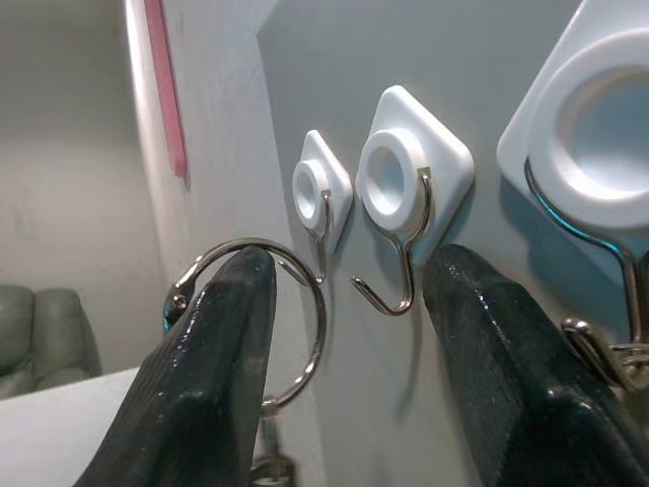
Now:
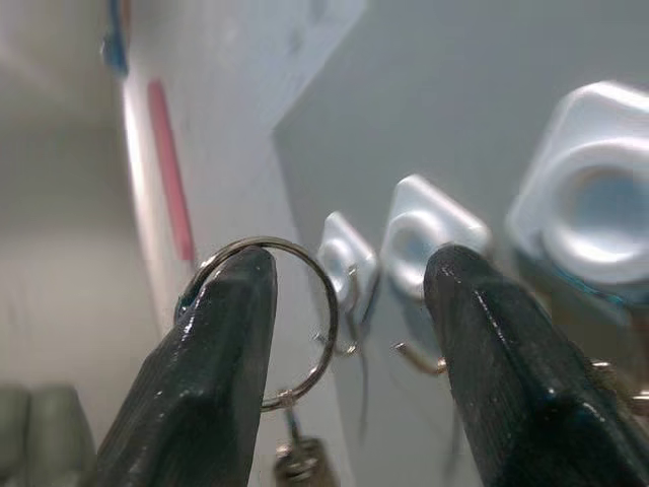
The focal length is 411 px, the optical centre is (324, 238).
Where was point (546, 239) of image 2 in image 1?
[535, 169]
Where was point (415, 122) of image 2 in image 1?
[406, 16]
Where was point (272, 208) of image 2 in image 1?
[256, 123]
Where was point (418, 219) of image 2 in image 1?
[397, 138]
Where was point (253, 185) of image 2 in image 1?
[239, 96]
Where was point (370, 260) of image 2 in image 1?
[345, 184]
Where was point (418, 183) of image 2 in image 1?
[401, 95]
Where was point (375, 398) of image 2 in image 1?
[341, 331]
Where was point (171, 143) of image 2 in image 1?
[167, 47]
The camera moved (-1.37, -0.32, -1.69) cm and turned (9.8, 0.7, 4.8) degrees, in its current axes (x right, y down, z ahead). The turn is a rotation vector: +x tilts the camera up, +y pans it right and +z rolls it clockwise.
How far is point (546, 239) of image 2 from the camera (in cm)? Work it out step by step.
In image 1: (535, 169)
Lens distortion: small
With the camera's turn undone = (535, 169) rotated by (-9.8, -0.7, -4.8) degrees = (522, 223)
Disparity in x = 522 - 546 = -24 px
Pixels from centre = 522 - 324 = 198 px
Depth = (focal length * move right - pixels from centre * move ahead) / disparity = (411 * (-1.37) - 198 * (-1.69)) / (-24) = (-563.07 - (-334.62)) / (-24) = -228.45 / (-24) = 9.5 cm
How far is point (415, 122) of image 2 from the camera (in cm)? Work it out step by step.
In image 1: (406, 16)
Lens distortion: small
With the camera's turn undone = (406, 16) rotated by (-9.8, -0.7, -4.8) degrees = (380, 95)
Disparity in x = 380 - 415 = -35 px
Pixels from centre = 380 - 324 = 56 px
Depth = (focal length * move right - pixels from centre * move ahead) / disparity = (411 * (-1.37) - 56 * (-1.69)) / (-35) = (-563.07 - (-94.64)) / (-35) = -468.43 / (-35) = 13.4 cm
